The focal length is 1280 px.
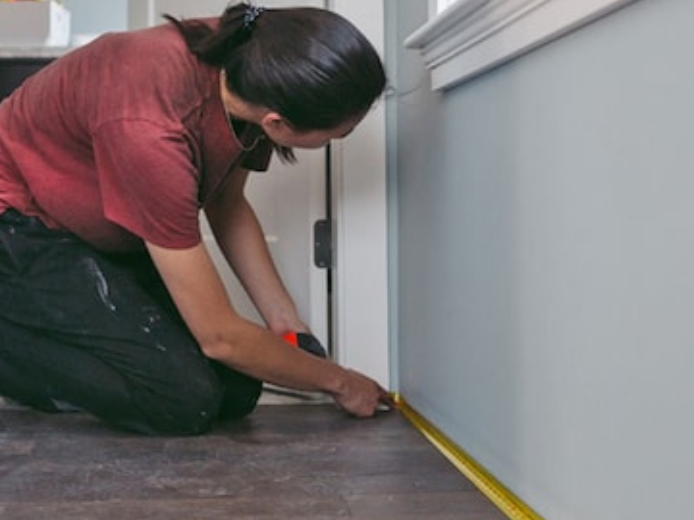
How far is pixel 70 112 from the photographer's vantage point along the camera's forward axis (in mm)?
2247

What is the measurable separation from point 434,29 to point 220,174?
490 millimetres

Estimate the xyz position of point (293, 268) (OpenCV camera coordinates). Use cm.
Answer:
(-10, 2, 262)

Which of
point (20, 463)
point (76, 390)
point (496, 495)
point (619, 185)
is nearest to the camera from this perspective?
point (619, 185)

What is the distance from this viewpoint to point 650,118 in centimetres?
110

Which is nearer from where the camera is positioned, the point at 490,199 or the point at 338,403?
the point at 490,199

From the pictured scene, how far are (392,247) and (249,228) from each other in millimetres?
278

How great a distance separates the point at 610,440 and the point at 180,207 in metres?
0.95

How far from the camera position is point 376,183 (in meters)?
2.50

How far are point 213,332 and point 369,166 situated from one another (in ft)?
1.89

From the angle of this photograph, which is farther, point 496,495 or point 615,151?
point 496,495

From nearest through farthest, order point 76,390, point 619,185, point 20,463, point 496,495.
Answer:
point 619,185 < point 496,495 < point 20,463 < point 76,390

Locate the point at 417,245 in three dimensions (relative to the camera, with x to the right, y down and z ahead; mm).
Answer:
(126, -26, 2282)

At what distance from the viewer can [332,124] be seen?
6.42 feet

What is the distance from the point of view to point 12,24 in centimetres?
466

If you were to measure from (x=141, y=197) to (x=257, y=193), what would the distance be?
2.31ft

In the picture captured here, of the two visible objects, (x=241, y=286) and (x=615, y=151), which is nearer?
(x=615, y=151)

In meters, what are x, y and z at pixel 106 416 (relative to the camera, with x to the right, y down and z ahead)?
(-0.41, 0.27, 2.32)

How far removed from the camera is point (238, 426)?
7.59ft

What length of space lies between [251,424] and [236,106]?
599 mm

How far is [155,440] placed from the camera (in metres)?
2.21

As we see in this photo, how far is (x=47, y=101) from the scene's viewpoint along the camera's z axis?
90.5 inches

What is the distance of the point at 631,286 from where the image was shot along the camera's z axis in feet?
3.78
